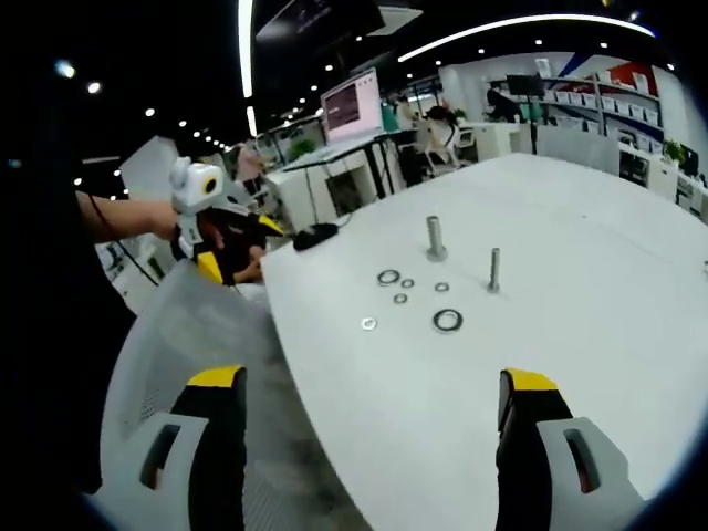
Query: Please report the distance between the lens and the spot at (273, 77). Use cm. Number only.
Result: 284.5
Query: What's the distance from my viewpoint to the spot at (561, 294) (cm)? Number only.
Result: 21.1
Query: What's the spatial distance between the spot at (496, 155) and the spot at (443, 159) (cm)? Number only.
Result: 120.2
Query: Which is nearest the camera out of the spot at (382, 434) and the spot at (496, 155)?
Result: spot at (382, 434)
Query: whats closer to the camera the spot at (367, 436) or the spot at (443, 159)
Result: spot at (367, 436)
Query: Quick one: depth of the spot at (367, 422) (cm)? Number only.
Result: 17.8
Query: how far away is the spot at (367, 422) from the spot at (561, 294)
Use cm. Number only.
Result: 26.4
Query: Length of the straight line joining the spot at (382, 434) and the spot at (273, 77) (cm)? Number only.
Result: 469.0
